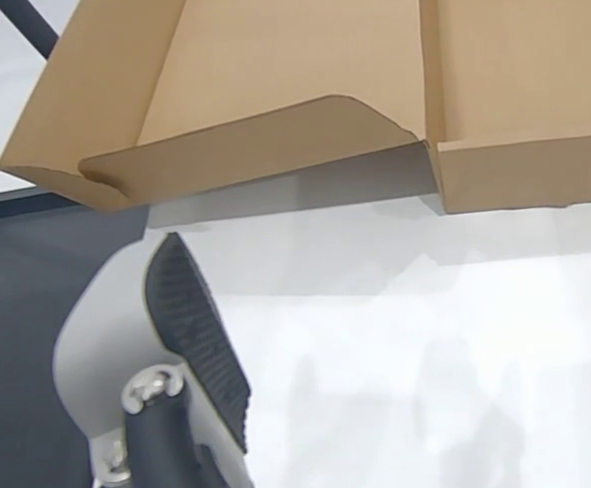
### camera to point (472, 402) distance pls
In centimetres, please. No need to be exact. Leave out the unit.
23

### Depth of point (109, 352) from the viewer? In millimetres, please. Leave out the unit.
99

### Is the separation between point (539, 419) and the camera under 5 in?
No

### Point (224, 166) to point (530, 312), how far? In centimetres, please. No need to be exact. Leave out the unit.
18

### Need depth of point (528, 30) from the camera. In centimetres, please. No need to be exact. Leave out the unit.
34

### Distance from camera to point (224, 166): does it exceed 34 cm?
No

